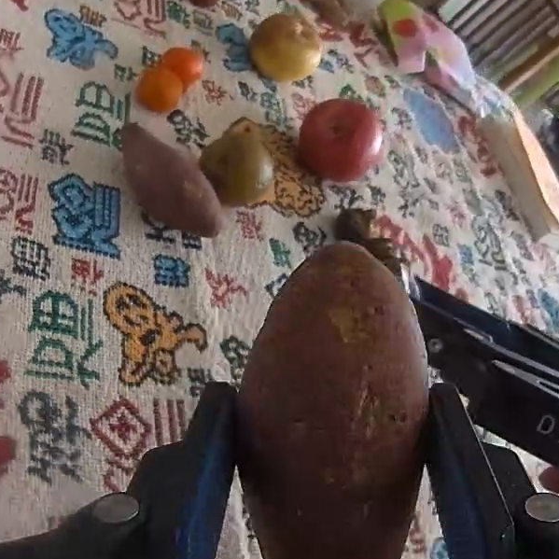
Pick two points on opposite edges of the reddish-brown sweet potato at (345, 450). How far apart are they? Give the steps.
Physical size: about 3.7 cm
Edge pixels: (238, 448), (420, 453)
Size in the image = sqrt((420 - 238)^2 + (453 - 448)^2) = 182 px
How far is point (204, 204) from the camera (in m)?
0.325
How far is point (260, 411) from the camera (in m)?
0.112
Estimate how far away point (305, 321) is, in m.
0.118
